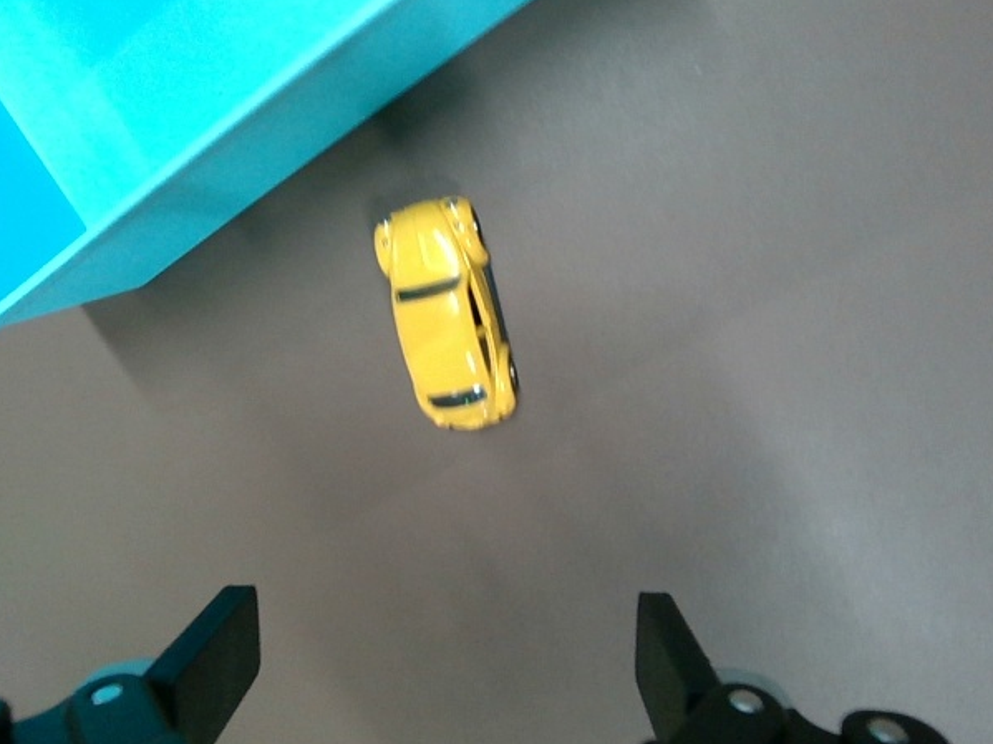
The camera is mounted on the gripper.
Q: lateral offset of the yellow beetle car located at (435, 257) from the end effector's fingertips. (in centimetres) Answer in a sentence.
The lateral offset of the yellow beetle car located at (435, 257) from the gripper fingertips is 1.3 centimetres left.
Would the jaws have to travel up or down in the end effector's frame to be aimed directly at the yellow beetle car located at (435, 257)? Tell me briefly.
Move the gripper up.
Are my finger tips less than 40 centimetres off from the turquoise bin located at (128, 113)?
yep
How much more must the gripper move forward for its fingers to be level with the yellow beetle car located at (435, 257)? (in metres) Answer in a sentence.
Moving straight along its axis, the tool tip reaches the level of the yellow beetle car located at (435, 257) after 0.123 metres.
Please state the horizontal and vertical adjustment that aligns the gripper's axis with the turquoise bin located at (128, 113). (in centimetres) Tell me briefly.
It's 16.6 centimetres left and 18.1 centimetres up.
